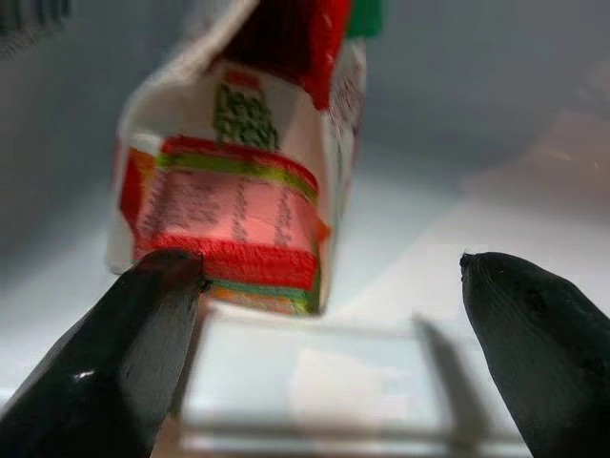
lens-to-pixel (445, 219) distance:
18.2 cm.
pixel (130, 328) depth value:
6.3 cm.
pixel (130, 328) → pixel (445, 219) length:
15.3 cm.
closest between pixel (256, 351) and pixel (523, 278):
Pixel (523, 278).
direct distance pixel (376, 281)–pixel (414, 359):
3.0 cm.
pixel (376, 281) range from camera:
13.9 cm.
